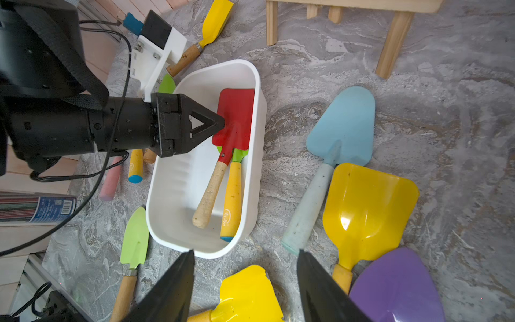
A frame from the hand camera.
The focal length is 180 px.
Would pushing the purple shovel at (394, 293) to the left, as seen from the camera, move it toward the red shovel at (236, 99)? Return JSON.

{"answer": "yes"}

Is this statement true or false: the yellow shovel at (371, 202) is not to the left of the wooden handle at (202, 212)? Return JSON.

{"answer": "true"}

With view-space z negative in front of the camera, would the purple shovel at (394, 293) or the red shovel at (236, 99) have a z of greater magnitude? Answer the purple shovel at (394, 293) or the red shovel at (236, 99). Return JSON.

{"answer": "the red shovel"}

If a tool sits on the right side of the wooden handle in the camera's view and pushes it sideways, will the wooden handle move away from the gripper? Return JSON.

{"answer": "yes"}

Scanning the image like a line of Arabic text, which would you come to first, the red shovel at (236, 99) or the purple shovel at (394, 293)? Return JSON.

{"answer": "the purple shovel"}

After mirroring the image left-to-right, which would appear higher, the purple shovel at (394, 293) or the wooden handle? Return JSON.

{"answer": "the wooden handle"}

